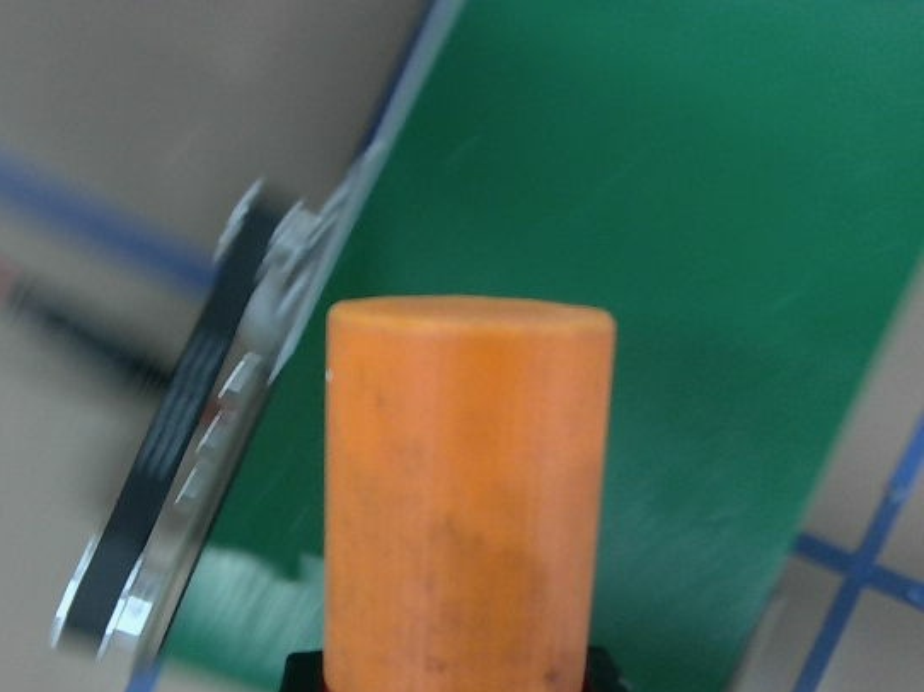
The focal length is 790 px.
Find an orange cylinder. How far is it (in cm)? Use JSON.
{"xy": [464, 546], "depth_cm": 11.7}
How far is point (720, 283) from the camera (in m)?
0.213
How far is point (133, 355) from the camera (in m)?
0.270
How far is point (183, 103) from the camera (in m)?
0.266
